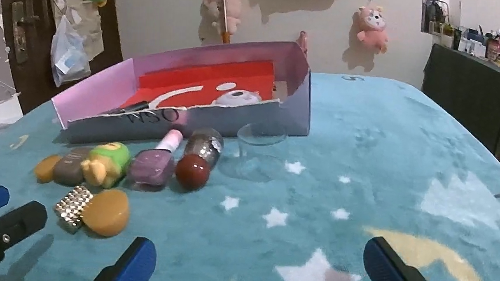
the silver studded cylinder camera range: 14.4 cm
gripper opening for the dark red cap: 2.6 cm
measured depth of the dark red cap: 17.8 cm
